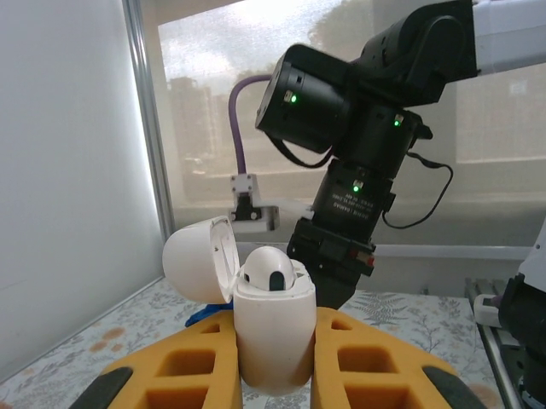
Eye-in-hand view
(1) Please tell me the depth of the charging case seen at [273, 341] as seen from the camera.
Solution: 74 mm
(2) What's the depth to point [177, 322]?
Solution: 659 mm
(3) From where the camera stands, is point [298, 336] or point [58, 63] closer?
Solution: point [298, 336]
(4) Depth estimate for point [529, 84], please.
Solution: 626 mm
